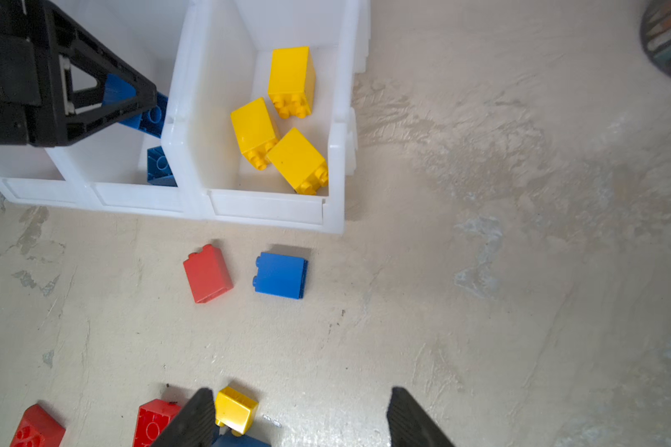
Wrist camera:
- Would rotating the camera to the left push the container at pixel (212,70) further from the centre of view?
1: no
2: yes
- 1: no
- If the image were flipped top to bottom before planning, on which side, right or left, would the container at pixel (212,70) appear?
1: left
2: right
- 1: left
